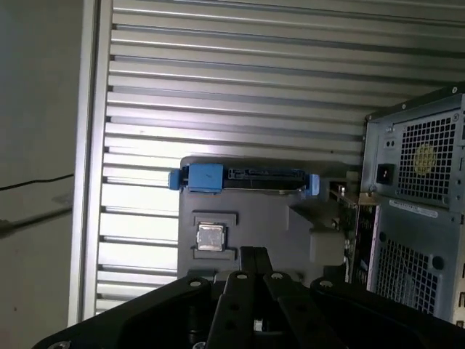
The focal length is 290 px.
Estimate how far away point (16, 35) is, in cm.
112.4
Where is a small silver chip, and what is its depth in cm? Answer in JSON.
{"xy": [211, 234], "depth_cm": 36.3}
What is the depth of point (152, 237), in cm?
38.1
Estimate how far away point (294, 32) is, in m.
0.37
